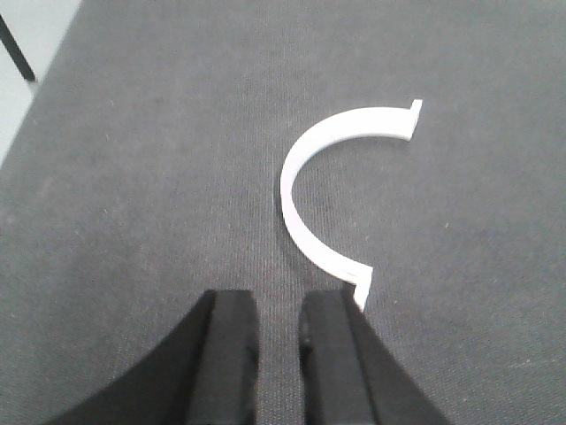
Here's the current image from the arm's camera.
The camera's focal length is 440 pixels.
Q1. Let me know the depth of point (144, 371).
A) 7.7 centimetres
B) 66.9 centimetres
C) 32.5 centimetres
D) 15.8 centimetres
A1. A)

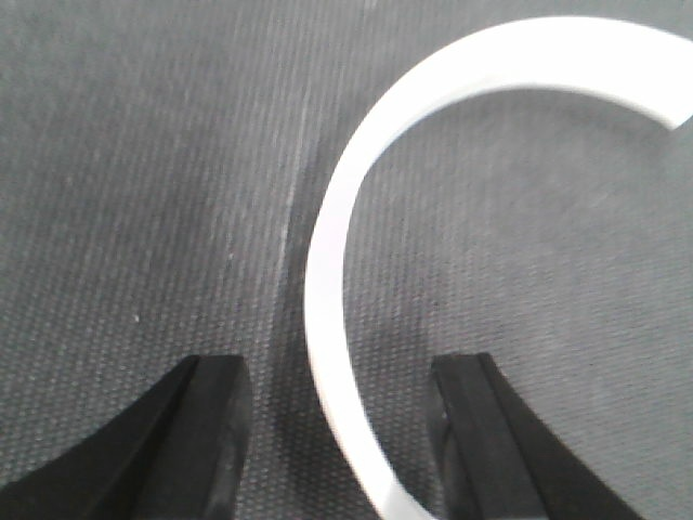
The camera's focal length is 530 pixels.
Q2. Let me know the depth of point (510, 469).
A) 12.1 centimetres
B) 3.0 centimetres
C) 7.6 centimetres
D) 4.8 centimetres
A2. C)

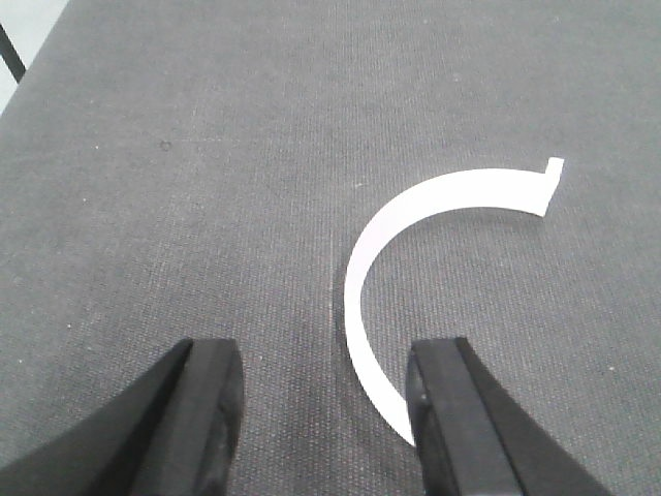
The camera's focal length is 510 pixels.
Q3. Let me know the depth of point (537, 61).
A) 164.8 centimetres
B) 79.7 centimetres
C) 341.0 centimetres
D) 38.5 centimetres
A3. D)

